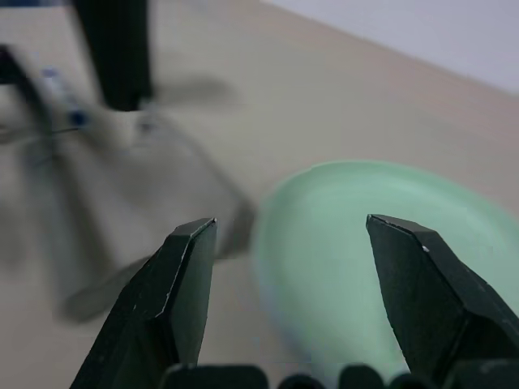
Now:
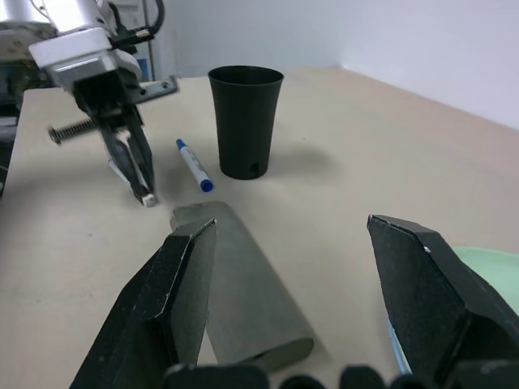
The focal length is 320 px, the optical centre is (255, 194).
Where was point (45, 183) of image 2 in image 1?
out of view
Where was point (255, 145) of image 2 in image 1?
[125, 71]
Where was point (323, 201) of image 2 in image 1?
[212, 134]
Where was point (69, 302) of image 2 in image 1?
out of view
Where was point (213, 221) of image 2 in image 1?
on the gripper
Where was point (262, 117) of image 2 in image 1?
[127, 35]
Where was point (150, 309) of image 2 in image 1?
on the gripper
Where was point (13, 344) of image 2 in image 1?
out of view
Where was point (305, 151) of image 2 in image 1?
[201, 83]
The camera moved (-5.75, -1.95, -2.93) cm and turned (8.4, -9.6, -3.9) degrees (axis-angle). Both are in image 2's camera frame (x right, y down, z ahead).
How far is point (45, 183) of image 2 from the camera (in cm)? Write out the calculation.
In image 1: out of view, so can't triangulate
Depth by eye ≈ 33.9 cm
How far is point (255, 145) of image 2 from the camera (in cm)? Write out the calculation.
In image 1: (125, 71)
Lens distortion: small
With the camera's turn undone = (125, 71) rotated by (-8.4, 9.6, 3.9) degrees = (194, 121)
Shift in x = 194 − 255 = -61 px
Pixels from centre = 194 − 255 = -61 px
Depth = (focal length × move right − pixels from centre × move ahead) ÷ shift = (320 × (-5.75) − (-61) × (-2.93)) ÷ (-61) = (-1840 − 178.73) ÷ (-61) = -2018.73 ÷ (-61) = 33.1 cm
